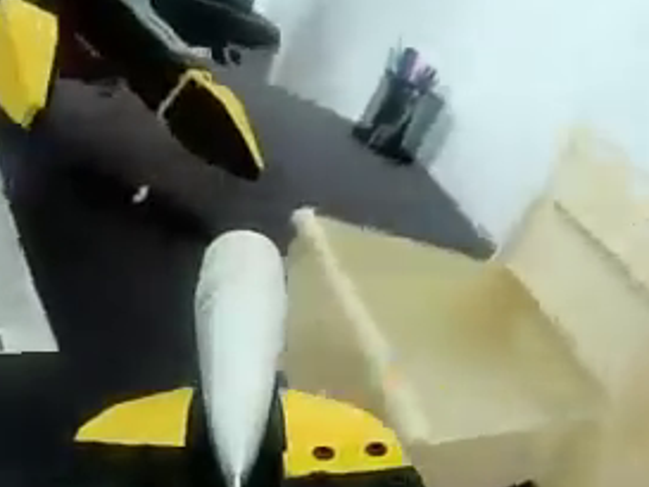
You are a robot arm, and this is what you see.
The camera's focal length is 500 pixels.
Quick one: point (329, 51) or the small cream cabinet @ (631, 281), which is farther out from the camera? That's point (329, 51).
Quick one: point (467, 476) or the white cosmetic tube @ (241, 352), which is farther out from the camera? That's point (467, 476).
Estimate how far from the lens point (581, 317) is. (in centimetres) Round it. I'd estimate 25 cm.
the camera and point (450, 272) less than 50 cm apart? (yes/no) yes
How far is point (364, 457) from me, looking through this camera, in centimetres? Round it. Somewhere near 9 cm.
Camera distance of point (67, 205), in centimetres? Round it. Somewhere near 23 cm.
